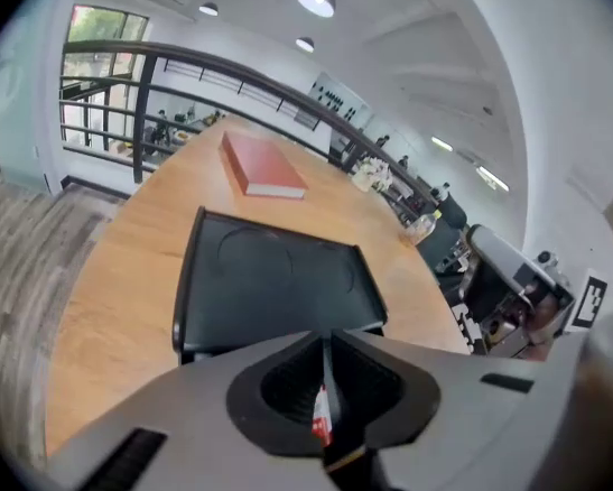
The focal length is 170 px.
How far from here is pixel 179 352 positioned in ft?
0.312

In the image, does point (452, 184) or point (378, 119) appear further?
point (378, 119)

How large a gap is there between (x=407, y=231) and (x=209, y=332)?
2.624 feet

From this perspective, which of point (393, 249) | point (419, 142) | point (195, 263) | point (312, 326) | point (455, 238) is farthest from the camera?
point (419, 142)

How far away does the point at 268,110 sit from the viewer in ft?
16.347

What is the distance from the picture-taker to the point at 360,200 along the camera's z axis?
728mm

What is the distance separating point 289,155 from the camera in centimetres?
62.4

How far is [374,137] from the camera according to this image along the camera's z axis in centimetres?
573.2

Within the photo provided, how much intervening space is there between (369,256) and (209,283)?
40.8 cm

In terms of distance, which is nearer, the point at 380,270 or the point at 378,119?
the point at 380,270

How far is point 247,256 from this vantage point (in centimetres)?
17.7

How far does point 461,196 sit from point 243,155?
22.960 ft

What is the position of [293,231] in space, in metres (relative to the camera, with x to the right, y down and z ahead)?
(-0.019, -0.019, 0.232)

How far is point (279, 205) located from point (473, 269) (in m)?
0.374

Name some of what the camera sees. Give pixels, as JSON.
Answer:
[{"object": "bottle", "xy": [322, 414]}]

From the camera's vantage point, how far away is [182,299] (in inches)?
4.41

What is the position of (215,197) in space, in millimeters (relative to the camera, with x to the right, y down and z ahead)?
(-174, -90, 300)

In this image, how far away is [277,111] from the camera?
16.812ft
